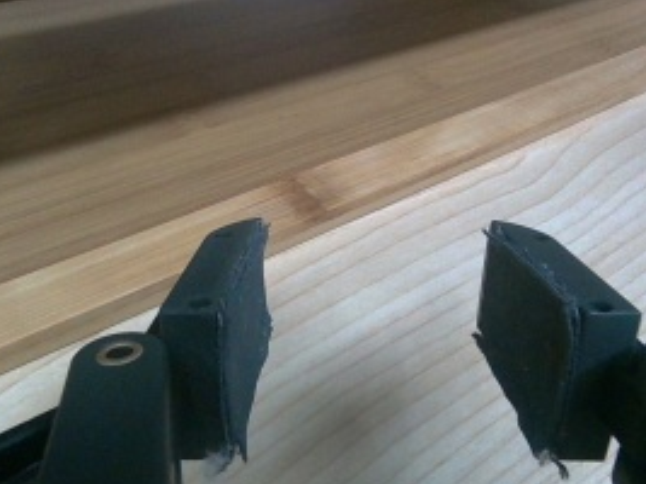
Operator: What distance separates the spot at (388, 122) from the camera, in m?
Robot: 0.206 m.
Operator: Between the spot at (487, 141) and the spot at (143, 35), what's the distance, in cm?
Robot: 16.2 cm.
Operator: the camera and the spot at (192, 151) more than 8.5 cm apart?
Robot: Yes.
